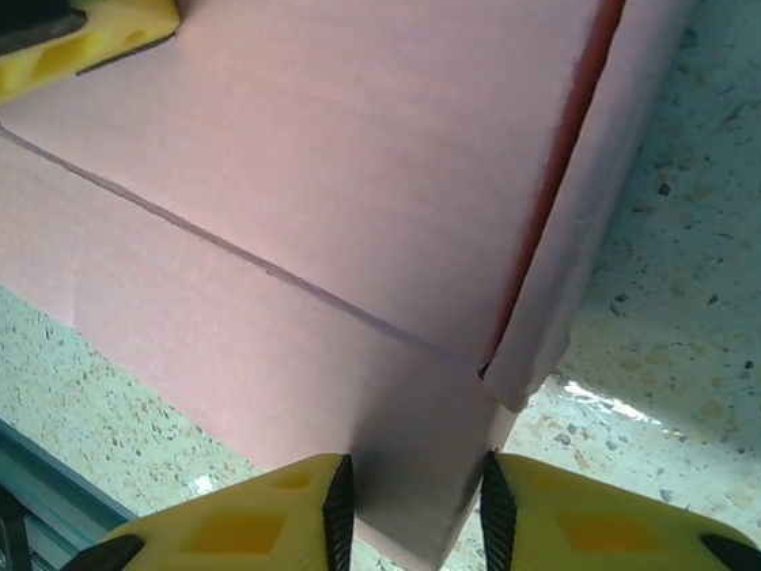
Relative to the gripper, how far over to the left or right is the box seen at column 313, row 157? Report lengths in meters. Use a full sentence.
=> The left/right displacement of the box seen at column 313, row 157 relative to the tool tip is 0.018 m to the left.
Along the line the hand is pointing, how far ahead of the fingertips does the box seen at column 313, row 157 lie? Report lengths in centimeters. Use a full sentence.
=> The forward offset of the box seen at column 313, row 157 from the gripper's fingertips along the gripper's pointing direction is 2.3 cm.
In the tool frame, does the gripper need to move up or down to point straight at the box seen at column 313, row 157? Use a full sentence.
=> To aim directly at the box seen at column 313, row 157, the end effector must shift, in its own frame, up.
